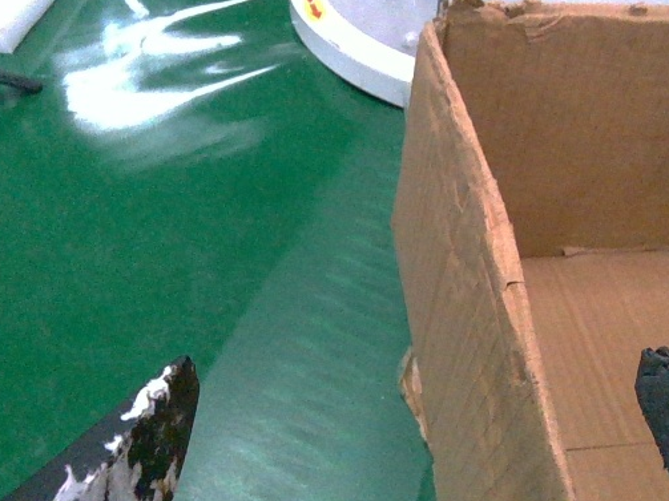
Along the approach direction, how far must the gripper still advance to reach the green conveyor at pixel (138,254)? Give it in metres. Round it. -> 0.28
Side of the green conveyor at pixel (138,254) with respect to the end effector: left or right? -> left
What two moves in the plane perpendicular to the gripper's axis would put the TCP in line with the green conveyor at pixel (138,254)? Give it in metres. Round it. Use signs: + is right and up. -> (-0.19, -0.14)
